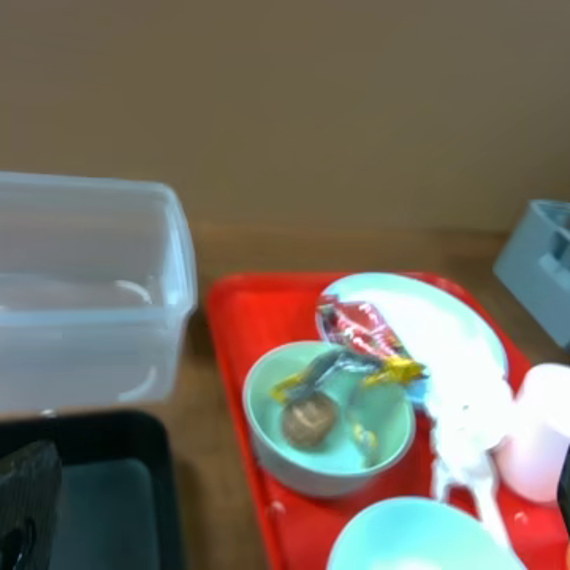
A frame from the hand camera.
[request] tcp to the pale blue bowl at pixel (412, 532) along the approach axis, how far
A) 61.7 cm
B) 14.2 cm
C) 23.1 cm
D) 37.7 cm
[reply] B
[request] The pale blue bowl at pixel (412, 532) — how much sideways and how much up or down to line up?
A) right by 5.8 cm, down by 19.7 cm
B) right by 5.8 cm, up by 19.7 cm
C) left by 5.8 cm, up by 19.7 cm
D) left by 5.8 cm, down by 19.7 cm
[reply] A
